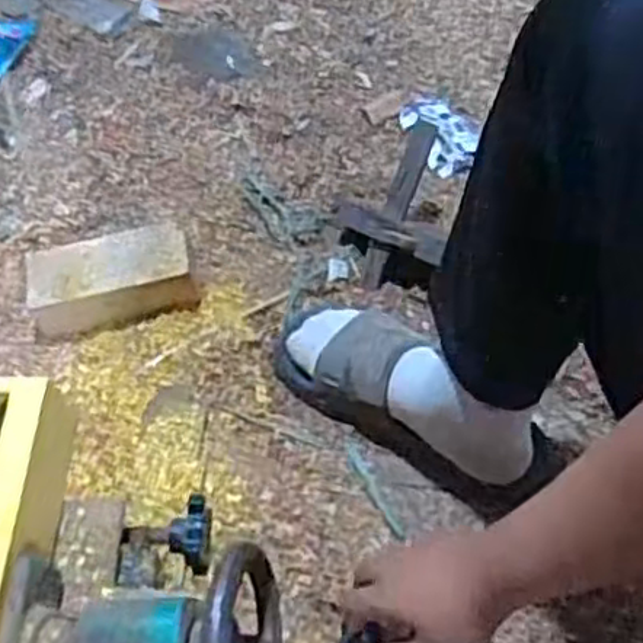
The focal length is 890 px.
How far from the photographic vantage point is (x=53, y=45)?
1244mm

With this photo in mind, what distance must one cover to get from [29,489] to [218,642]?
0.189 m

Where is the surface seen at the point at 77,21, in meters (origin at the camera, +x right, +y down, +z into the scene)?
(-0.370, -0.455, 1.292)

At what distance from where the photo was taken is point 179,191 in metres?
1.074

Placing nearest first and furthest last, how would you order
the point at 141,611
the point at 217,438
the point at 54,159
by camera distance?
1. the point at 141,611
2. the point at 217,438
3. the point at 54,159

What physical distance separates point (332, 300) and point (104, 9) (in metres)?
0.655

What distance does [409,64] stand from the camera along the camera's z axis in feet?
3.873

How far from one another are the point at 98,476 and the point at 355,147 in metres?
0.516

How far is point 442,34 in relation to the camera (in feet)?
3.970

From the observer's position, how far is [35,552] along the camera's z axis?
0.619 meters

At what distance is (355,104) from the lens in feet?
3.740

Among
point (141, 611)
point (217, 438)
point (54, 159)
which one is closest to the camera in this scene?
point (141, 611)

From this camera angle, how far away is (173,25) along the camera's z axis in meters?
1.271

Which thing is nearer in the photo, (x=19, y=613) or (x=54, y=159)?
(x=19, y=613)

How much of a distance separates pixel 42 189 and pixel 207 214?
0.701 ft

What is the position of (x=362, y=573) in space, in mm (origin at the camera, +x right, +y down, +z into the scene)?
(33, 200, 741)

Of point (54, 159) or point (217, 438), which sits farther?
point (54, 159)

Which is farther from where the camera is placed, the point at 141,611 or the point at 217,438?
the point at 217,438

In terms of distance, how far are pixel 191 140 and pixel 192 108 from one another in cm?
5.6

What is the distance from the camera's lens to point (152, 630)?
0.553 metres

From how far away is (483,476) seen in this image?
853 millimetres

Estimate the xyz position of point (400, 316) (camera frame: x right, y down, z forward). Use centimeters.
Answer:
(8.6, -0.8, 97.1)

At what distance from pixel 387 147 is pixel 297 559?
53.3 centimetres
